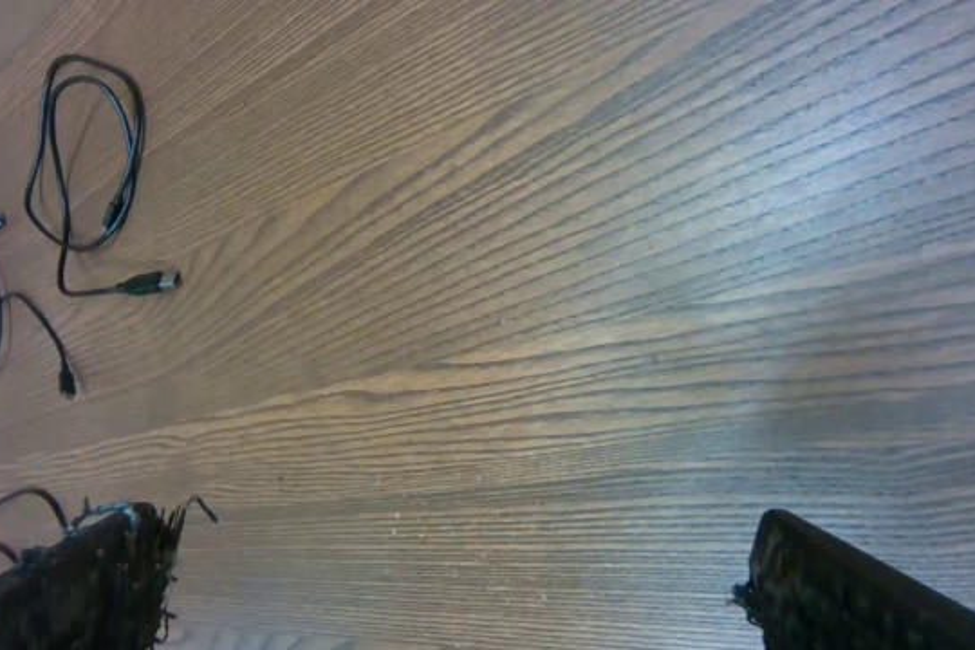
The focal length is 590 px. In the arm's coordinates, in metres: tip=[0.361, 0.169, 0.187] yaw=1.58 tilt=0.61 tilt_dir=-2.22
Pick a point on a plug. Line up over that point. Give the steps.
Plug: at (159, 280)
Spot straight below the gripper: (679, 372)
Offset right in the image ~ -0.377 m
Offset up in the image ~ 0.041 m
Image right, in the arm's axes = (cos(yaw), sin(yaw)) = (cos(1.58), sin(1.58)) = (-0.009, 1.000)
Image up, in the arm's axes = (-sin(yaw), cos(yaw)) = (-1.000, -0.009)
Move = offset right * image right + offset up * image up = -0.377 * (-0.009, 1.000) + 0.041 * (-1.000, -0.009) = (-0.038, -0.377) m
Goal = tip + move = (0.361, 0.169) + (-0.038, -0.377) = (0.323, -0.208) m
Distance to move = sqrt((-0.038)**2 + (-0.377)**2) = 0.379 m
Lined up before moving (within 0.02 m)? 0.379 >= 0.02, so no
